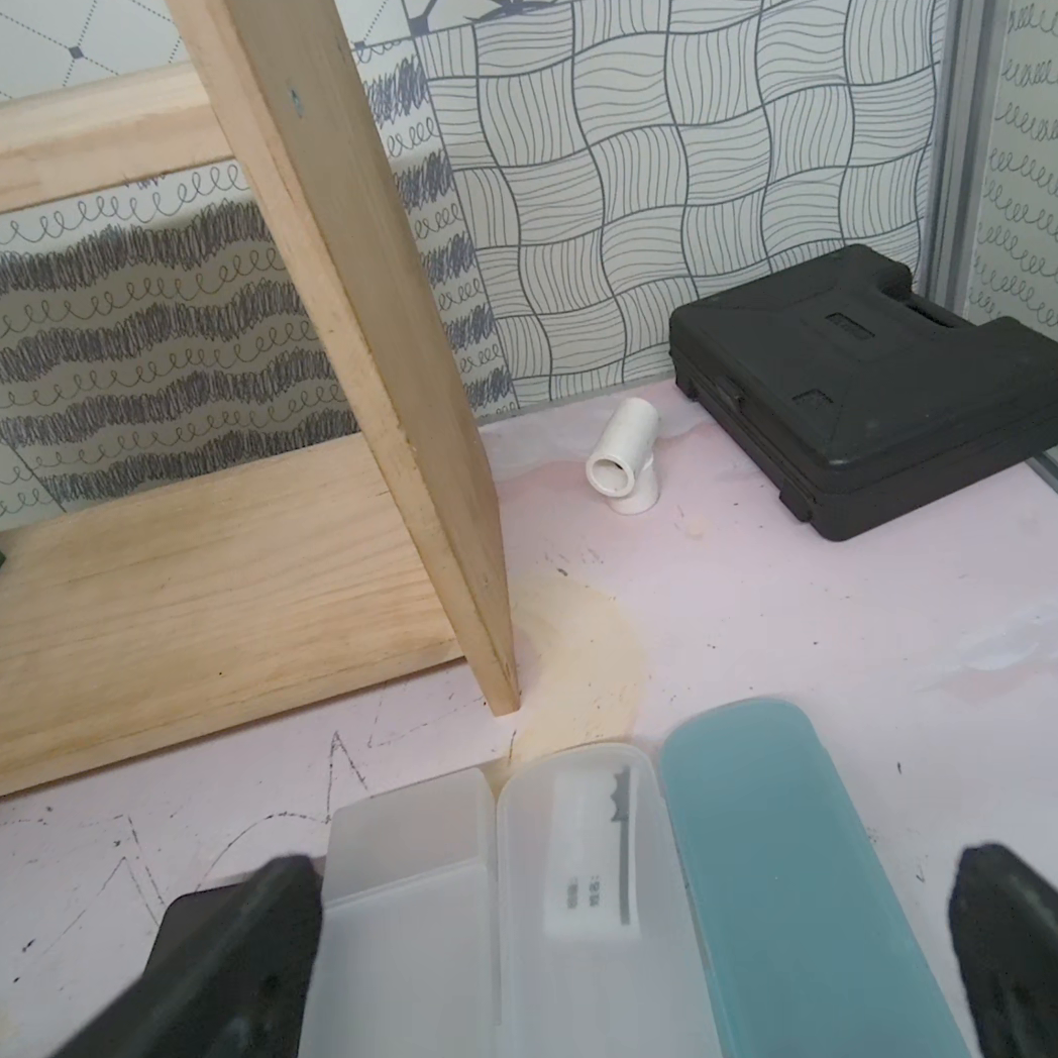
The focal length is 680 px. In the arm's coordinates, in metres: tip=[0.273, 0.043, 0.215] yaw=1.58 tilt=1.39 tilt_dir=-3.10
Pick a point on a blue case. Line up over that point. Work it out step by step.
Blue case: at (803, 904)
Where the gripper would land: below the picture
Error right in the picture ≈ 0.036 m
Error up in the picture ≈ 0.079 m
Picture right, in the arm's axes = (cos(yaw), sin(yaw)) = (cos(1.58), sin(1.58)) = (-0.009, 1.000)
Picture up, in the arm's axes = (-sin(yaw), cos(yaw)) = (-1.000, -0.009)
Move = error right * picture right + error up * picture up = 0.036 * (-0.009, 1.000) + 0.079 * (-1.000, -0.009) = (-0.079, 0.035) m
Target = tip + move = (0.273, 0.043) + (-0.079, 0.035) = (0.194, 0.078) m
Distance to move = sqrt((-0.079)^2 + 0.035^2) = 0.086 m
Lined up before the move (within 0.02 m)? 0.086 >= 0.02, so no
